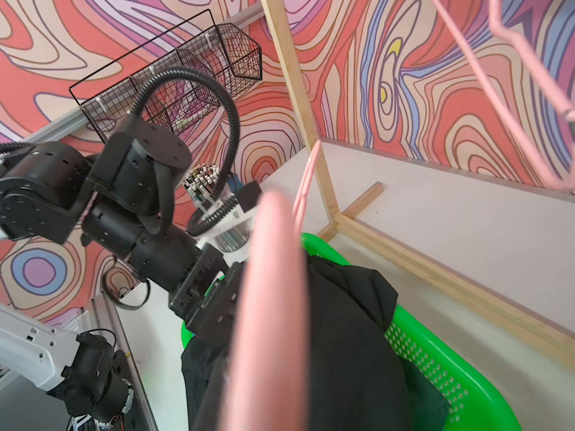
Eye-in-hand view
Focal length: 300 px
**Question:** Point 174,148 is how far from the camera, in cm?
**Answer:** around 26.8 cm

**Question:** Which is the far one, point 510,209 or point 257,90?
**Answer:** point 257,90

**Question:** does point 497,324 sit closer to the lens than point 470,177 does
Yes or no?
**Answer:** yes

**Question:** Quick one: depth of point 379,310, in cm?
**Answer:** around 40.1 cm

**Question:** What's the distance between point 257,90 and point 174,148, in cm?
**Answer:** around 63.2 cm

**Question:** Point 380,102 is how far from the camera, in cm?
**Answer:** around 75.8 cm

